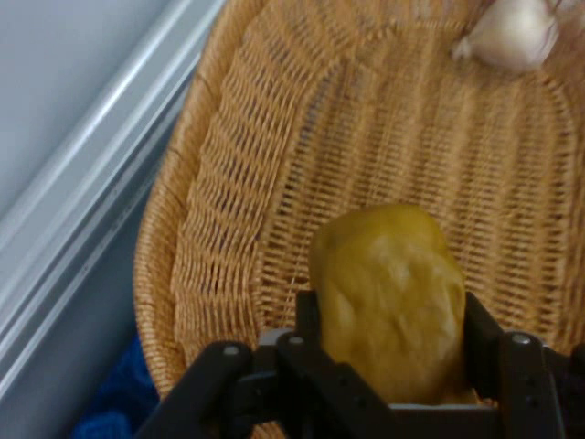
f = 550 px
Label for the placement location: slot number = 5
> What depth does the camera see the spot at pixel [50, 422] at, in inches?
20.5 inches.
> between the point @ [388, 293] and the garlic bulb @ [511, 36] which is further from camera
The garlic bulb.
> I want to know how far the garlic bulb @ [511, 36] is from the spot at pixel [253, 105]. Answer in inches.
6.2 inches.
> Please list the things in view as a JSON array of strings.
["wicker basket", "yellowish-brown lumpy object", "whitish garlic-like bulb", "black gripper", "grey metallic edge", "blue material"]
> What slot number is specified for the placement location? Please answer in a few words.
Slot number 5
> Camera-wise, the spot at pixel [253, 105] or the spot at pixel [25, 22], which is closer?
The spot at pixel [253, 105].
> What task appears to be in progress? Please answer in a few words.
Picking or placing an item at a basket
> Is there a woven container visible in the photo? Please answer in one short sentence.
Yes, a woven container is visible.
